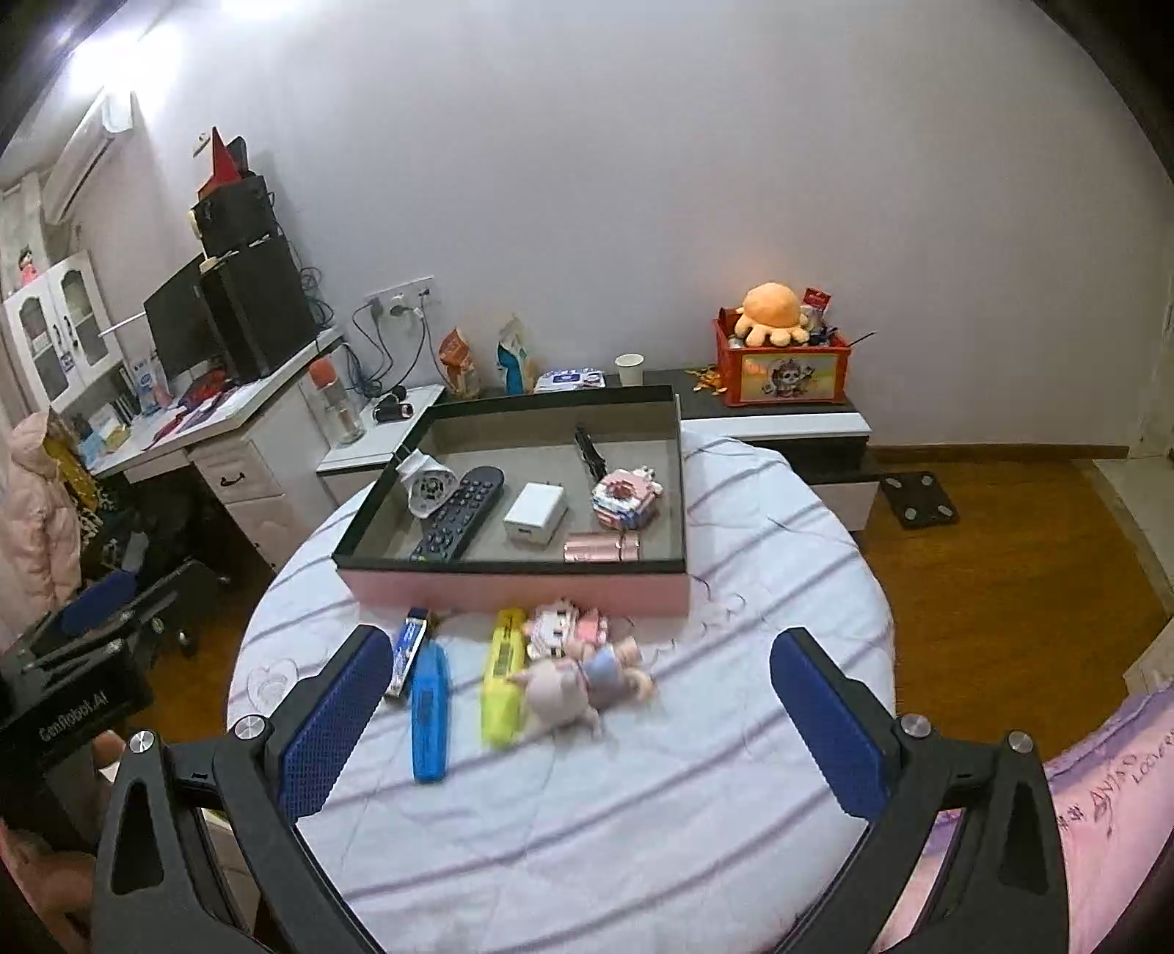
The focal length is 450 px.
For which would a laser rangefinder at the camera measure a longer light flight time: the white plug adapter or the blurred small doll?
the white plug adapter

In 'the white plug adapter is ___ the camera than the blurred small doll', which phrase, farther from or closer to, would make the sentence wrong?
closer to

